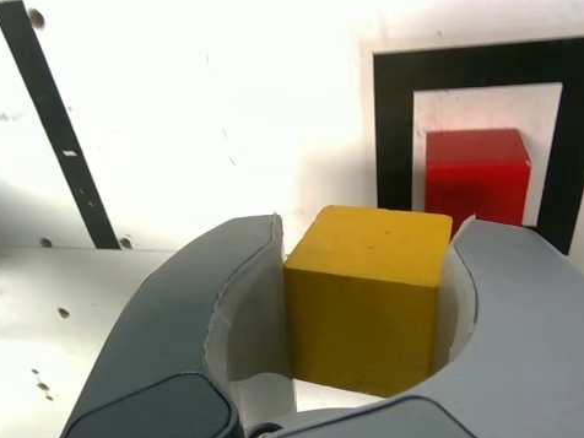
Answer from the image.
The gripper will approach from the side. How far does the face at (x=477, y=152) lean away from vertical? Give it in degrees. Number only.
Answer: 1
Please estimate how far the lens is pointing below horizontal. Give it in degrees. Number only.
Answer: 57
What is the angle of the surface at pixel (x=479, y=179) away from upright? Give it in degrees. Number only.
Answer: 88
